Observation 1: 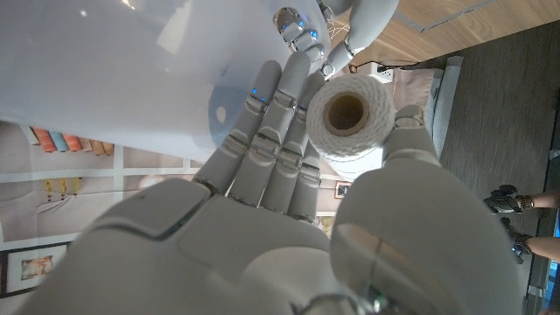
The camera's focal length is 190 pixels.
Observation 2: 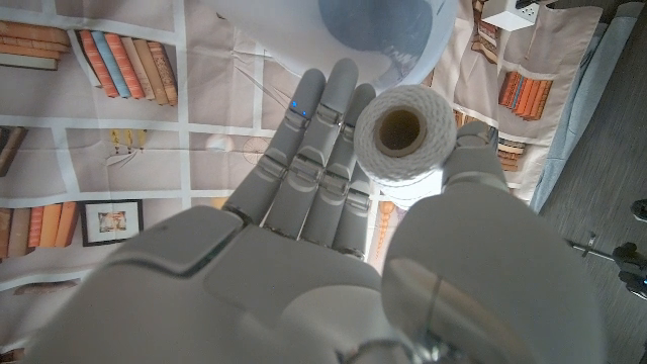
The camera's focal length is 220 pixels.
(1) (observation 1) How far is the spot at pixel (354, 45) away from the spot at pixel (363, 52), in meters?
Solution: 0.55 metres
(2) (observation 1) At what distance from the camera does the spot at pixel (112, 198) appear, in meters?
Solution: 0.48 metres
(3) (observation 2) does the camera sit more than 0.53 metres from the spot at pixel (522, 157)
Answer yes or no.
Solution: yes
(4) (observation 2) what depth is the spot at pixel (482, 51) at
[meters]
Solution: 0.66 metres
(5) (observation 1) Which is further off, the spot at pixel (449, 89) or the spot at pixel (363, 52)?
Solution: the spot at pixel (449, 89)
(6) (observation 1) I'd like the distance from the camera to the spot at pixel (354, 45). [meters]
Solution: 0.21 metres
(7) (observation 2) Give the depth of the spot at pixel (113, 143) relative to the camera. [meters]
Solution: 0.45 metres
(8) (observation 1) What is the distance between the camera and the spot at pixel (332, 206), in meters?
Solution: 0.79 metres
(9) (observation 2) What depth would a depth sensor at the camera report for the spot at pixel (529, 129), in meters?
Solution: 0.81 metres
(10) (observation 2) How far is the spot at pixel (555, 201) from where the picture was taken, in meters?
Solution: 1.00 metres
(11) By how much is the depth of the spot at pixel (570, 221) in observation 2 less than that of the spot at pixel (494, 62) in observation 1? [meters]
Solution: 0.44 metres
